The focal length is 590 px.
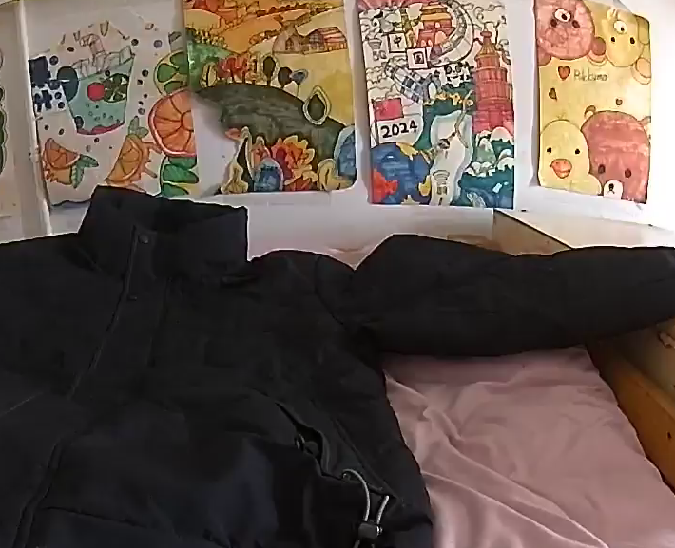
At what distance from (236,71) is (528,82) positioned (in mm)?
487

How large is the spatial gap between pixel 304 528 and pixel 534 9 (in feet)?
3.133

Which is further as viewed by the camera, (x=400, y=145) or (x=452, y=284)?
(x=400, y=145)

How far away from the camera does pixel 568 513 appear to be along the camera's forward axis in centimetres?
35.3

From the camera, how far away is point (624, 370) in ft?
1.754

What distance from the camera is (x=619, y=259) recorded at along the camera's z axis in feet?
1.901

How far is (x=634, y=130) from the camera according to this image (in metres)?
0.984

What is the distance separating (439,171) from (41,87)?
2.199 feet

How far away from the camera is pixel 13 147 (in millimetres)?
888

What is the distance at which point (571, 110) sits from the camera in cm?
96.9

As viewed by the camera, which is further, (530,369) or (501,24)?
(501,24)

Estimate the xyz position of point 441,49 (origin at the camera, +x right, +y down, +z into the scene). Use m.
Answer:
(0.190, -0.378, 0.929)

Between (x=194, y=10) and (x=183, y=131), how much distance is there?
8.22 inches

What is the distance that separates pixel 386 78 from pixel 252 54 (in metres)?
0.214

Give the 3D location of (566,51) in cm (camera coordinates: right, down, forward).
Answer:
(42.3, -41.0, 94.3)

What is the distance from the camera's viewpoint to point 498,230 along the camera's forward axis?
3.091ft

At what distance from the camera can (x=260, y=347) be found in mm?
590

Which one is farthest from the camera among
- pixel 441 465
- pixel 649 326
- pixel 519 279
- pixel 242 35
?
pixel 242 35

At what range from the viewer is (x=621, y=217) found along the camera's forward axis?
1021 mm

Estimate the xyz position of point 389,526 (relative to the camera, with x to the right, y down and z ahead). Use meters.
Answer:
(0.032, 0.131, 0.294)

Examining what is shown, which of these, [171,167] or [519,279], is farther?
[171,167]

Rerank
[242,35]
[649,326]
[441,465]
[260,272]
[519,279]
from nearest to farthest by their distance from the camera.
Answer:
[441,465] → [649,326] → [519,279] → [260,272] → [242,35]

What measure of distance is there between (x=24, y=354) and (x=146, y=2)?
62.4 centimetres
